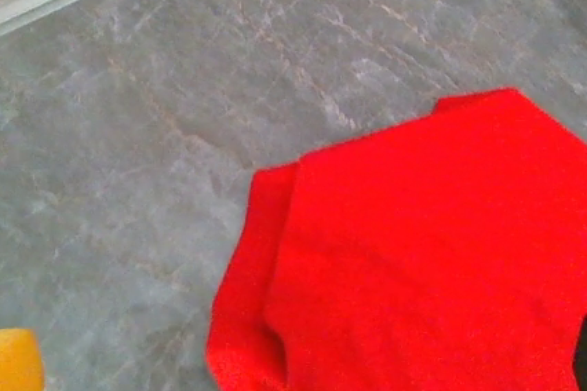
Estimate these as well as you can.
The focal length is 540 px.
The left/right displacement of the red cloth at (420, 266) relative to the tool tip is 0.048 m to the right.
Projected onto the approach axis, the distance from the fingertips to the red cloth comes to 0.113 m.
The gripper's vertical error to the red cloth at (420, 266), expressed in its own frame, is 0.073 m down.
